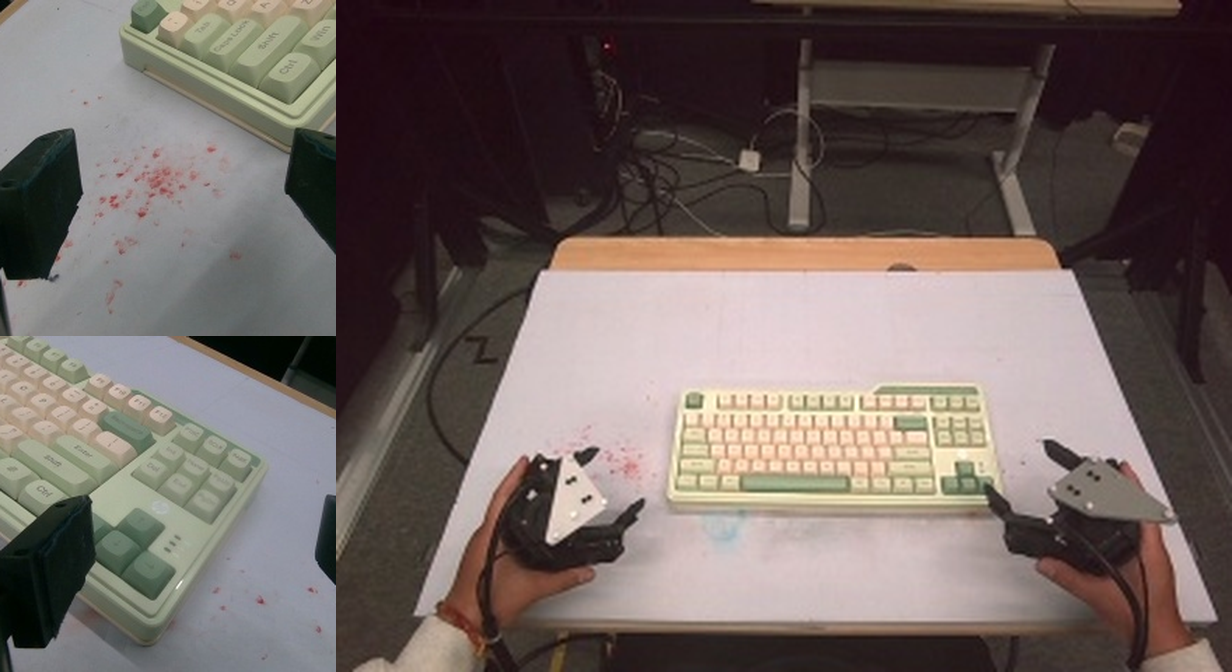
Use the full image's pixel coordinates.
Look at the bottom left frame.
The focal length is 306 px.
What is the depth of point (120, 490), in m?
0.177
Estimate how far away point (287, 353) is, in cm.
150.8
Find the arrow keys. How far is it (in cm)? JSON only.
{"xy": [133, 546], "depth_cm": 14.8}
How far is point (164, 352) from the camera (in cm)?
40.9
